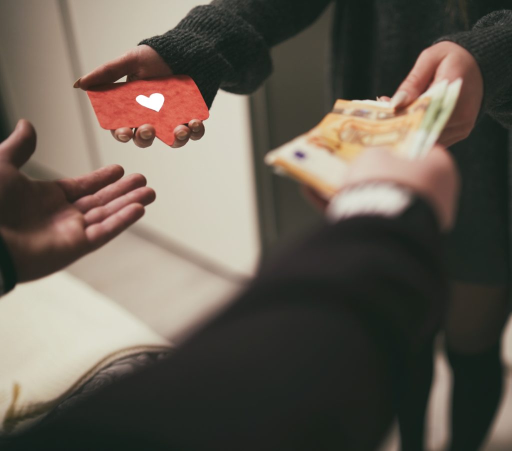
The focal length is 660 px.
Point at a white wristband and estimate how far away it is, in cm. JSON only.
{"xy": [369, 200], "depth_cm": 41.5}
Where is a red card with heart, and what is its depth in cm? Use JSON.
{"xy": [149, 104], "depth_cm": 62.1}
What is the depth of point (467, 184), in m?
0.756
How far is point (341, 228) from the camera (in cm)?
40.3
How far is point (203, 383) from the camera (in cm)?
36.3
